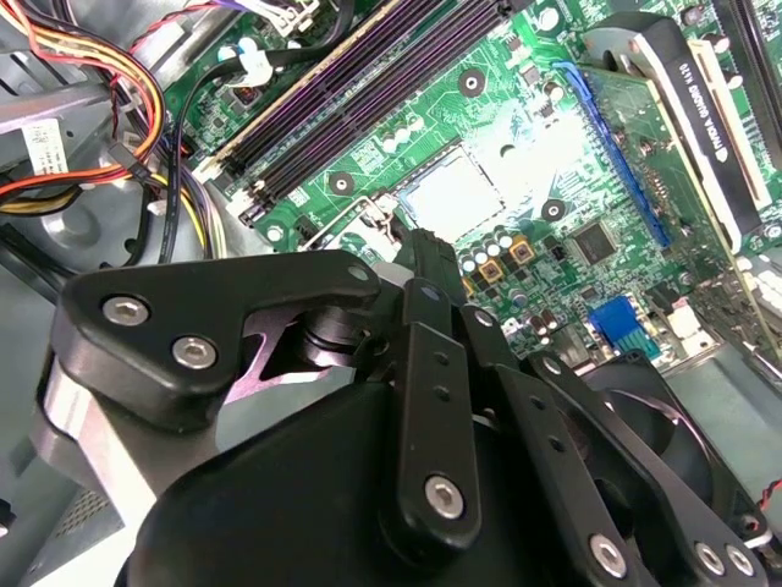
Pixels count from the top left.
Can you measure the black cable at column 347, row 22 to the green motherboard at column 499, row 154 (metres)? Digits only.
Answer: 0.094
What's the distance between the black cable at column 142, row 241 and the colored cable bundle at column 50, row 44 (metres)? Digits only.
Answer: 0.117
